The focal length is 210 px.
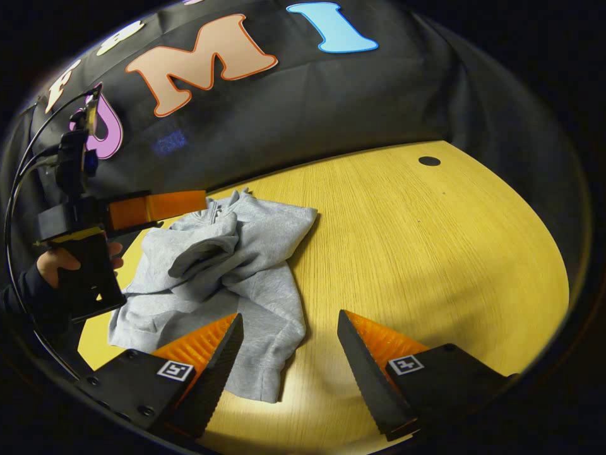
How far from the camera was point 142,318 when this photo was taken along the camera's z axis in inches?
9.85

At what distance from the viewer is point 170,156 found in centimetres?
48.9

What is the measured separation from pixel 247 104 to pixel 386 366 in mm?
578

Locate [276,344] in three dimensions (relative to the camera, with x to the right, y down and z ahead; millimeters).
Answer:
(-25, 141, 180)

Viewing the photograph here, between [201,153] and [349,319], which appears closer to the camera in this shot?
[349,319]

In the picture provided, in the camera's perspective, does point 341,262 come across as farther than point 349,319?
Yes

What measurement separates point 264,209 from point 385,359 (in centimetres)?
36.8

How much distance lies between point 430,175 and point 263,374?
18.68 inches

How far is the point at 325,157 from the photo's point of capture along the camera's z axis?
1.813ft

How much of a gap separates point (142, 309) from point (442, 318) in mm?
496

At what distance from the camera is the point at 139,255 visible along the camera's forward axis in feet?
1.573

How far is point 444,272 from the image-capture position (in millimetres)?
203

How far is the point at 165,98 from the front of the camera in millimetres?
343

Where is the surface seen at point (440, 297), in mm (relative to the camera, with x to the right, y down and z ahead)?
(162, 89, 181)

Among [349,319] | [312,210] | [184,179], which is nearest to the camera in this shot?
[349,319]

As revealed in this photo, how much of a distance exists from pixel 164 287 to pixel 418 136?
74.5 cm

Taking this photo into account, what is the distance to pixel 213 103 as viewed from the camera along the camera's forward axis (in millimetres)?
396

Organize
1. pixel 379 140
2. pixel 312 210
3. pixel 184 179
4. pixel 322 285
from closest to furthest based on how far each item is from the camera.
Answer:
pixel 322 285 → pixel 312 210 → pixel 379 140 → pixel 184 179

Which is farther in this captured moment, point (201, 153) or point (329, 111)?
point (201, 153)

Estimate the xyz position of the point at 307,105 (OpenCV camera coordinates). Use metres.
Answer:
(0.018, -0.344, 0.422)

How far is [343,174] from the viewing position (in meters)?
0.463

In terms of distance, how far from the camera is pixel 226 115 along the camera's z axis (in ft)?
1.404

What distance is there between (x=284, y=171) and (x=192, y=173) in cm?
29.3
